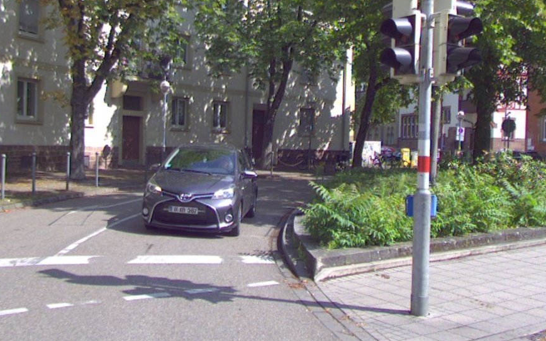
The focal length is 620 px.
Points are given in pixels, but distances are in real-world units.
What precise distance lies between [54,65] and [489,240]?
1894cm

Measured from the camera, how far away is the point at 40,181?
17983mm

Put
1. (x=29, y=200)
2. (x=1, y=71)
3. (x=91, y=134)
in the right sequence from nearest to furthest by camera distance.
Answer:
(x=29, y=200) → (x=1, y=71) → (x=91, y=134)

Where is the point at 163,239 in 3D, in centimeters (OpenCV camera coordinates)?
(-165, 100, 933)

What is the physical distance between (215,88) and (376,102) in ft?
36.7

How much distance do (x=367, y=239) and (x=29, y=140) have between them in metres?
17.4

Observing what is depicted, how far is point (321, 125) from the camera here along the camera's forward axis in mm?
38348

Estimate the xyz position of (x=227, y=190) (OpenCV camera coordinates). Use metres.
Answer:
(-0.78, 0.33, 10.52)

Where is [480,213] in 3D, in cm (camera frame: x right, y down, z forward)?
(323, 65, 1009)

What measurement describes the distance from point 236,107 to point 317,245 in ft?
86.0

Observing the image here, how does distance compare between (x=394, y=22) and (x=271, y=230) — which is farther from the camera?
(x=271, y=230)

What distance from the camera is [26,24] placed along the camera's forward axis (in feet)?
73.7

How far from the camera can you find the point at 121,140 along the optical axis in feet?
90.3

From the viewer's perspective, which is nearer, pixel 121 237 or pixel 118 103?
pixel 121 237

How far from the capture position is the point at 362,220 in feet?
28.2

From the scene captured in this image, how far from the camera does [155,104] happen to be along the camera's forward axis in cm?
2928

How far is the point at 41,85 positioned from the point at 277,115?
15833 mm

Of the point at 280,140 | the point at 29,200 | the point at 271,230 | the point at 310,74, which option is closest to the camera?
the point at 271,230

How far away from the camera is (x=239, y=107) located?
112 ft

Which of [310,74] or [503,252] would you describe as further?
[310,74]

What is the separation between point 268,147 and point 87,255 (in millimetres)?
23069

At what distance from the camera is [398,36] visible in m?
6.02

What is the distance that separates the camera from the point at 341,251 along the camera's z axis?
7.80 metres
